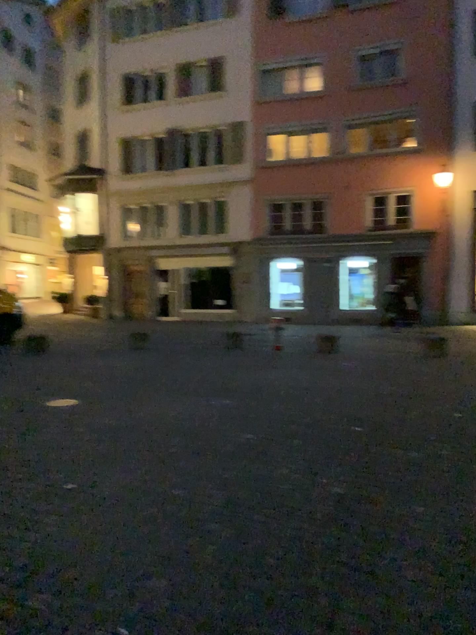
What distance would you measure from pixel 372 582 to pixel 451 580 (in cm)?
34

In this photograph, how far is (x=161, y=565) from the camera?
96.8 inches

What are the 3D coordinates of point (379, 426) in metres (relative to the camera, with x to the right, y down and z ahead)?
(1.24, 1.01, 4.57)

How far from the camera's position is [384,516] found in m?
2.92

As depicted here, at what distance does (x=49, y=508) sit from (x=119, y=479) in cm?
54

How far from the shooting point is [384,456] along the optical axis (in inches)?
152

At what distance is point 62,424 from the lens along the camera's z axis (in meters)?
4.84

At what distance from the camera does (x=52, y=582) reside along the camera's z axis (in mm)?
2326

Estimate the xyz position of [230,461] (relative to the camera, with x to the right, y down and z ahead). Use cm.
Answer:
(-5, 110, 384)

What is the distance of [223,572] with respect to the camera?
7.84ft

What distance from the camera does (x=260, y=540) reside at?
2.68 meters

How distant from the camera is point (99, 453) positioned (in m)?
4.03

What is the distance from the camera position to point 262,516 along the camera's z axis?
9.70 ft

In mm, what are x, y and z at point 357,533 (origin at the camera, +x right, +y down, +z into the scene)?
(626, 1161, 2738)
